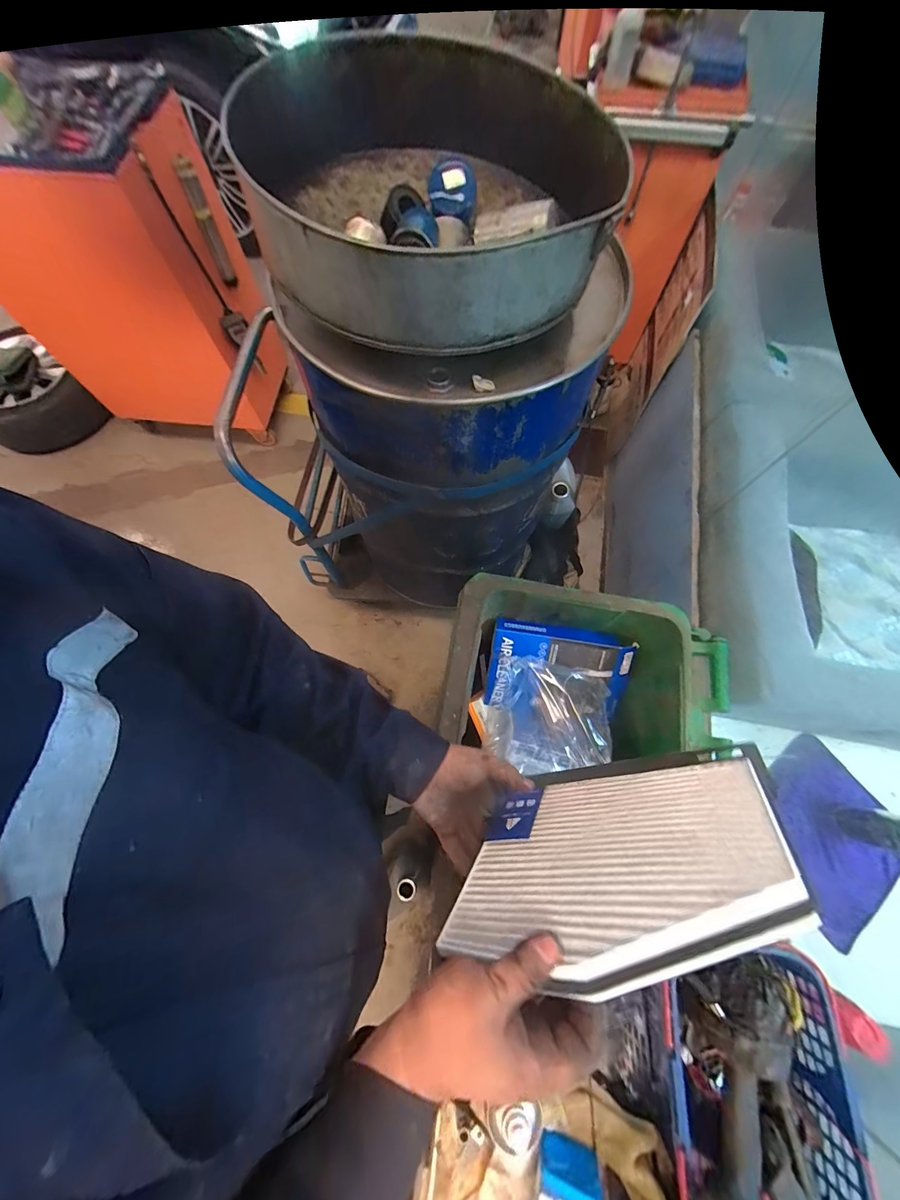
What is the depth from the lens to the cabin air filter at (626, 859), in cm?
35.1
